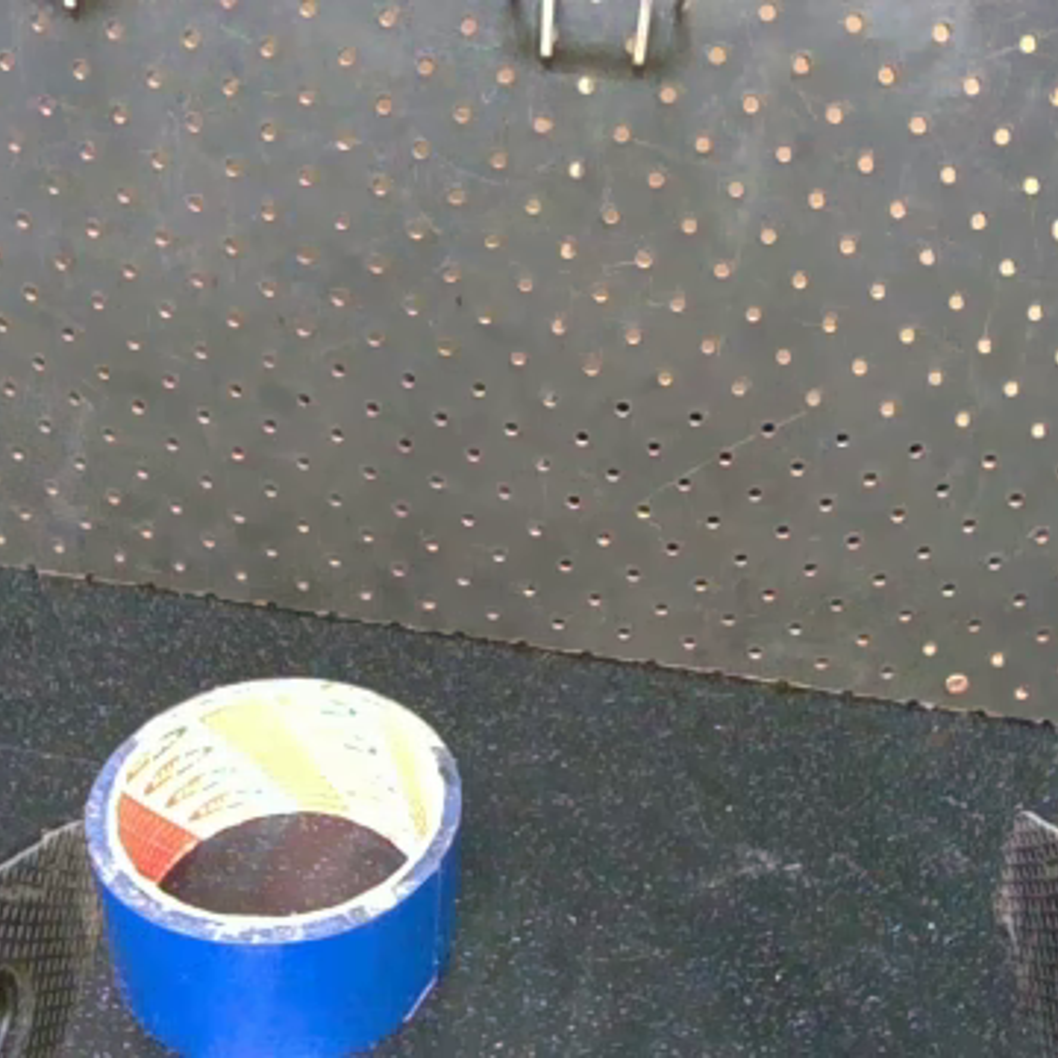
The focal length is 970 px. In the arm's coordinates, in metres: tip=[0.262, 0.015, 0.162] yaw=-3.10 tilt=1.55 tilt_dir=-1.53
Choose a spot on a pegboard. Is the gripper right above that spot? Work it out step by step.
Pegboard: pixel (880, 351)
Going straight down, the gripper lands: below the image
Offset right in the image ≈ 0.107 m
Offset up in the image ≈ 0.238 m
Image right, in the arm's axes = (cos(yaw), sin(yaw)) = (cos(-3.10), sin(-3.10)) = (-0.999, -0.042)
Image up, in the arm's axes = (-sin(yaw), cos(yaw)) = (0.042, -0.999)
Move = offset right * image right + offset up * image up = 0.107 * (-0.999, -0.042) + 0.238 * (0.042, -0.999) = (-0.097, -0.242) m
New position = tip + move = (0.262, 0.015) + (-0.097, -0.242) = (0.165, -0.227) m
Length of the move = sqrt((-0.097)^2 + (-0.242)^2) = 0.261 m
Lined up (within 0.02 m)? 0.261 >= 0.02, so no
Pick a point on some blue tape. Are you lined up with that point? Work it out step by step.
Blue tape: pixel (245, 988)
Going straight down, the gripper lands: below the image
Offset right in the image ≈ -0.056 m
Offset up in the image ≈ 0.062 m
Image right, in the arm's axes = (cos(yaw), sin(yaw)) = (cos(-3.10), sin(-3.10)) = (-0.999, -0.042)
Image up, in the arm's axes = (-sin(yaw), cos(yaw)) = (0.042, -0.999)
Move = offset right * image right + offset up * image up = -0.056 * (-0.999, -0.042) + 0.062 * (0.042, -0.999) = (0.059, -0.060) m
New position = tip + move = (0.262, 0.015) + (0.059, -0.060) = (0.321, -0.045) m
Length of the move = sqrt(0.059^2 + (-0.060)^2) = 0.084 m
Lined up (within 0.02 m)? 0.084 >= 0.02, so no
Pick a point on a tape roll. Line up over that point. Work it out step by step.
Tape roll: pixel (277, 797)
Going straight down, the gripper lands: below the image
Offset right in the image ≈ -0.071 m
Offset up in the image ≈ 0.145 m
Image right, in the arm's axes = (cos(yaw), sin(yaw)) = (cos(-3.10), sin(-3.10)) = (-0.999, -0.042)
Image up, in the arm's axes = (-sin(yaw), cos(yaw)) = (0.042, -0.999)
Move = offset right * image right + offset up * image up = -0.071 * (-0.999, -0.042) + 0.145 * (0.042, -0.999) = (0.077, -0.142) m
New position = tip + move = (0.262, 0.015) + (0.077, -0.142) = (0.339, -0.127) m
Length of the move = sqrt(0.077^2 + (-0.142)^2) = 0.162 m
Lined up already (within 0.02 m)? 0.162 >= 0.02, so no
